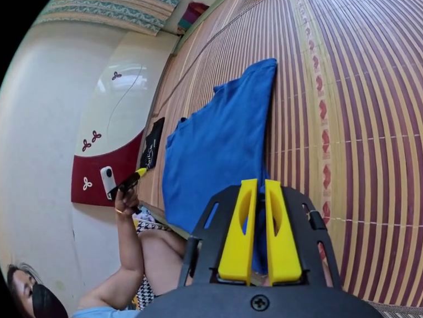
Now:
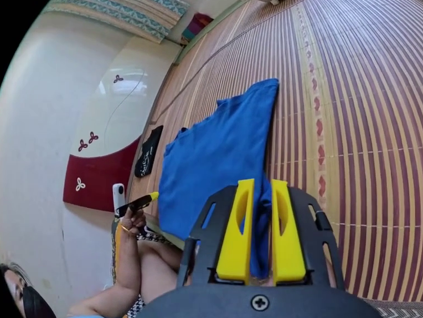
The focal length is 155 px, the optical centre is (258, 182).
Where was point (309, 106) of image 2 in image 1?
[311, 87]
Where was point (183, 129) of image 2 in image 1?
[182, 118]
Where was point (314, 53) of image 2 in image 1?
[314, 29]
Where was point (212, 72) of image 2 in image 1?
[209, 58]
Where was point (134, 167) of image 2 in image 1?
[139, 161]
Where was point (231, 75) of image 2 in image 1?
[228, 60]
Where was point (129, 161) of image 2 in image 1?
[134, 156]
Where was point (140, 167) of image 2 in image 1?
[145, 160]
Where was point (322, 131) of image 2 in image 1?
[326, 114]
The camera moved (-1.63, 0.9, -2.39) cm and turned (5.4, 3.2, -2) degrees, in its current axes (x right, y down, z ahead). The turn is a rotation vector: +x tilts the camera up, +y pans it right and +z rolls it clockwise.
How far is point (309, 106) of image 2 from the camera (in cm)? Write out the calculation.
Same point in image 1: (311, 87)
Lens distortion: too large to triangulate
Depth by eye ≈ 26.7 cm
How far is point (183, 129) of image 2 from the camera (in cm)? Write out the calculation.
Same point in image 1: (182, 118)
Lens distortion: too large to triangulate
Depth by eye ≈ 61.0 cm
